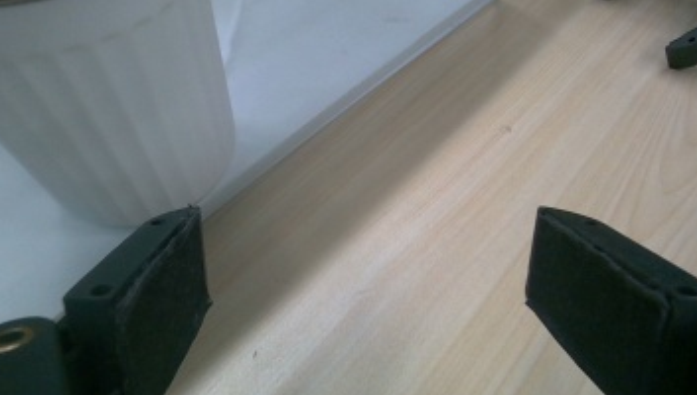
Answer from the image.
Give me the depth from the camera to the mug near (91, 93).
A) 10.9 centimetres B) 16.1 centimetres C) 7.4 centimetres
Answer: A) 10.9 centimetres
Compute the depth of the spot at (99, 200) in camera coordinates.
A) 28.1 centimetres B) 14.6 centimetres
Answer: B) 14.6 centimetres
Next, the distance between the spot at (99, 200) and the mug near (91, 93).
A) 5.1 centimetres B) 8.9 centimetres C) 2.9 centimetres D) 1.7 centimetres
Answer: A) 5.1 centimetres
